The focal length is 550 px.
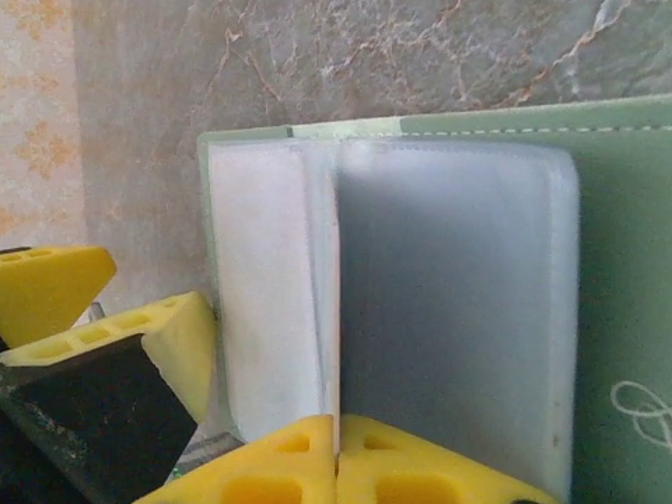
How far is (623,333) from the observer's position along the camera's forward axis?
70mm

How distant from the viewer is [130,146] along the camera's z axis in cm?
33.4

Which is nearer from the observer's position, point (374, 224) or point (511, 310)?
point (511, 310)

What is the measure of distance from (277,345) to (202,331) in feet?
0.131

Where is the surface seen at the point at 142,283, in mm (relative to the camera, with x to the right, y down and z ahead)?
(-123, 20, 347)

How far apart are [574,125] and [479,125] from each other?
1.7cm

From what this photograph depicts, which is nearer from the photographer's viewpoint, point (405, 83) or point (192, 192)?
point (405, 83)

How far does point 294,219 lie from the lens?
130 millimetres

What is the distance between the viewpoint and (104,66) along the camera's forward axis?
391 millimetres

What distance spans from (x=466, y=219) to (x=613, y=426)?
35 millimetres

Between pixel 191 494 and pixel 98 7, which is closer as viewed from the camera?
pixel 191 494

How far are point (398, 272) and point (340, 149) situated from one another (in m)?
0.028

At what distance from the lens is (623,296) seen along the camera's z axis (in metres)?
0.069

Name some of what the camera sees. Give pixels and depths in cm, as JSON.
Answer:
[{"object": "pale grey card", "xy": [458, 297], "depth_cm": 8.8}]

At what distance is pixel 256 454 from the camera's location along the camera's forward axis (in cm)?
7.8

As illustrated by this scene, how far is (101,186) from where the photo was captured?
457mm

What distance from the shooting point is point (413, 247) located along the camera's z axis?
0.095m

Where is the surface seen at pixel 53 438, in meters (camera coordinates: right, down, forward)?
(-0.071, 0.047, 0.137)
